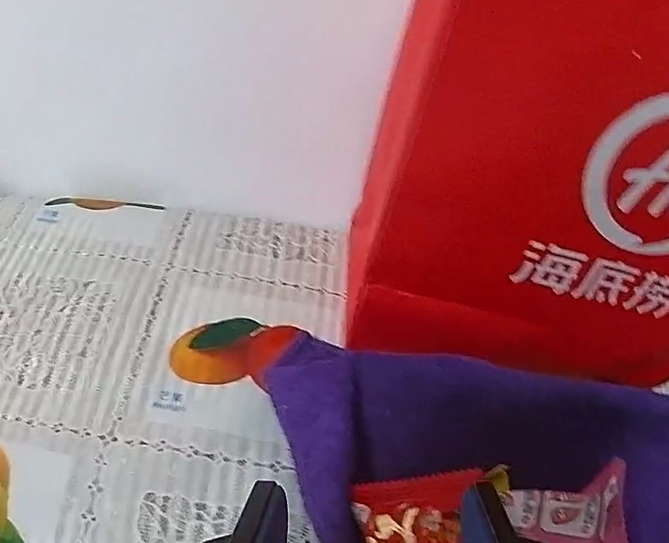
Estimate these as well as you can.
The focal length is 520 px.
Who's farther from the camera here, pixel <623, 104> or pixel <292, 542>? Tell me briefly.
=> The more distant is pixel <292, 542>.
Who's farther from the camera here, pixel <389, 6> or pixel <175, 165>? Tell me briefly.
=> The more distant is pixel <175, 165>.
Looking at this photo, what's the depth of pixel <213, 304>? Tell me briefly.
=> Pixel <213, 304> sits about 11.7 inches away.
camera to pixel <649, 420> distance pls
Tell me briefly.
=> 10.0 inches or so.
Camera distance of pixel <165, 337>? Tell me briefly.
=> Roughly 10.7 inches from the viewpoint.
